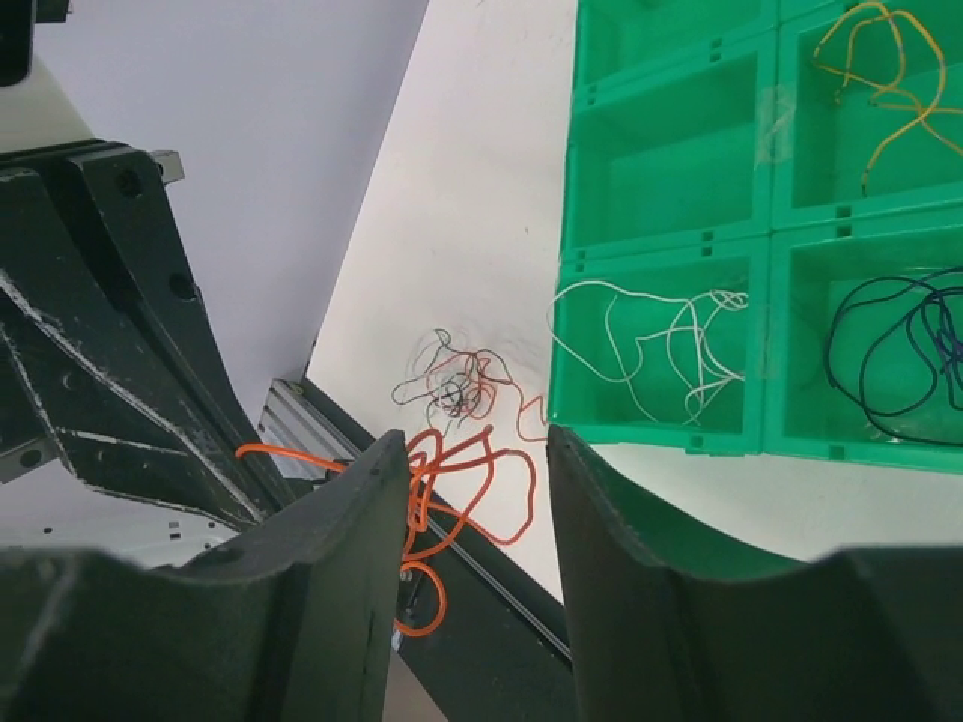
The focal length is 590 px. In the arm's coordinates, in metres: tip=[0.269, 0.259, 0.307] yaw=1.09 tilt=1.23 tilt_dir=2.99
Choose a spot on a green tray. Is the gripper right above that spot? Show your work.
Green tray: at (596, 406)
Going straight down, the gripper lands at: (813, 471)
Error right in the picture: about -0.149 m
Error up in the picture: about 0.056 m
Picture right, in the arm's axes = (cos(yaw), sin(yaw)) = (cos(1.09), sin(1.09)) = (0.462, 0.887)
Picture up, in the arm's axes = (-sin(yaw), cos(yaw)) = (-0.887, 0.462)
Move = error right * picture right + error up * picture up = -0.149 * (0.462, 0.887) + 0.056 * (-0.887, 0.462) = (-0.119, -0.106) m
Goal = tip + move = (0.269, 0.259) + (-0.119, -0.106) = (0.150, 0.153) m
Length of the move = sqrt((-0.119)^2 + (-0.106)^2) = 0.159 m
Lined up (within 0.02 m)? 0.159 >= 0.02, so no
